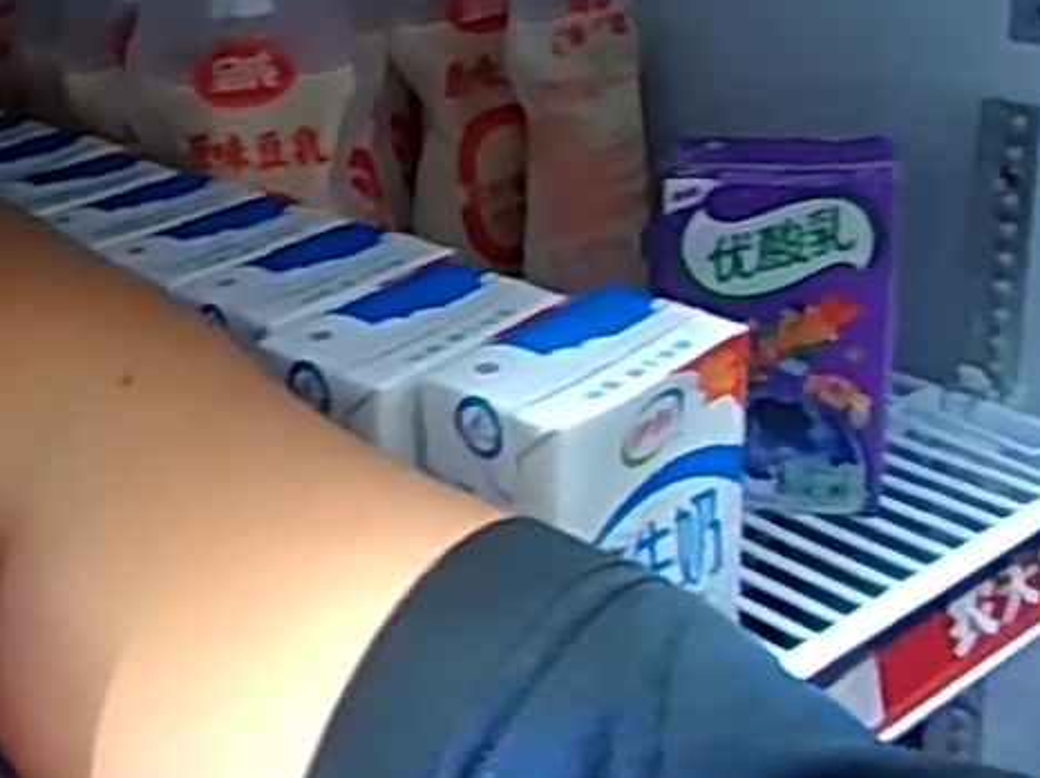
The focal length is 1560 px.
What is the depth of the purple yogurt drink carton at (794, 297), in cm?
47.2
